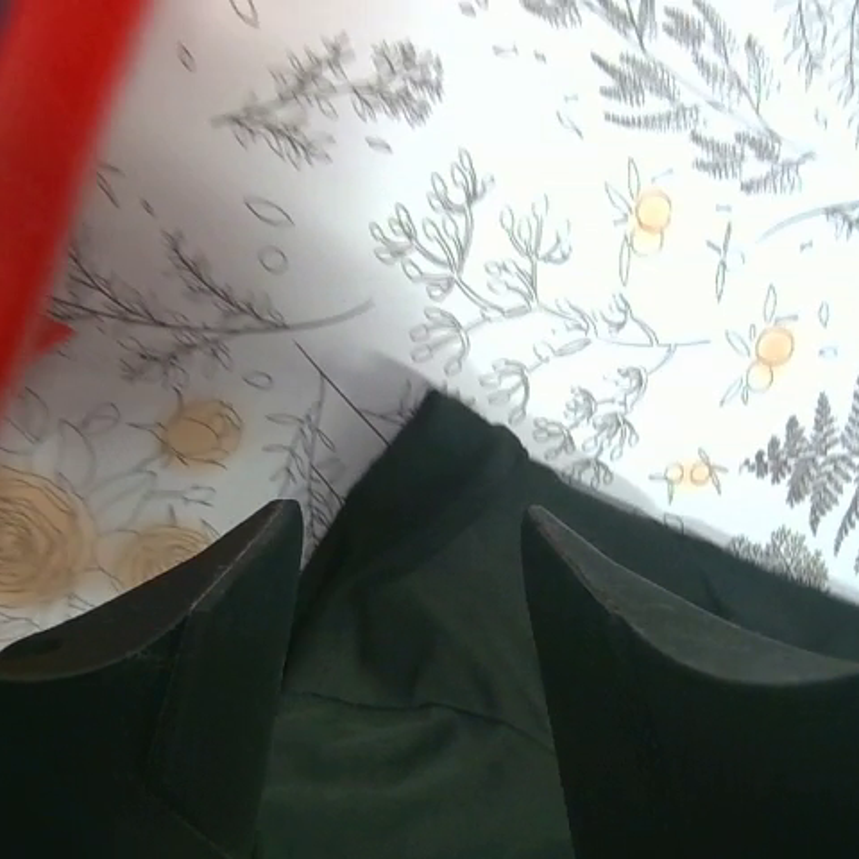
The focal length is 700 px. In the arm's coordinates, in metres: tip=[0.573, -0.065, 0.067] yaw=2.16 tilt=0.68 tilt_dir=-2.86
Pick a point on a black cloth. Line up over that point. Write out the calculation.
Black cloth: at (412, 752)
Where the gripper would land: (368, 464)
Gap right in the picture ≈ 0.012 m
Gap up in the picture ≈ -0.092 m
Picture right, in the arm's axes = (cos(yaw), sin(yaw)) = (cos(2.16), sin(2.16)) = (-0.556, 0.831)
Picture up, in the arm's axes = (-sin(yaw), cos(yaw)) = (-0.831, -0.556)
Move = gap right × picture right + gap up × picture up = 0.012 × (-0.556, 0.831) + (-0.092) × (-0.831, -0.556) = (0.070, 0.061) m
Target = tip + move = (0.573, -0.065) + (0.070, 0.061) = (0.643, -0.004) m
Length of the move = √(0.070² + 0.061²) = 0.093 m
Lined up to begin with (within 0.02 m)? 0.093 ≥ 0.02, so no
